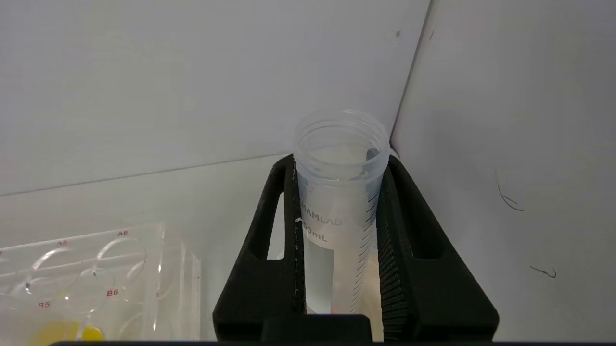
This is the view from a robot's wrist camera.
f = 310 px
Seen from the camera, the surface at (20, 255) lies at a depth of 183 mm.
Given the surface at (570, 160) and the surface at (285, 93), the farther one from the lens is the surface at (285, 93).
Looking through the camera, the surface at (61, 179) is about 290 mm away.
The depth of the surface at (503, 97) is 163 mm.
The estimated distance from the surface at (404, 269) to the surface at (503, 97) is 119 mm.
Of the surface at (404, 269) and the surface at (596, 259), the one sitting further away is the surface at (596, 259).
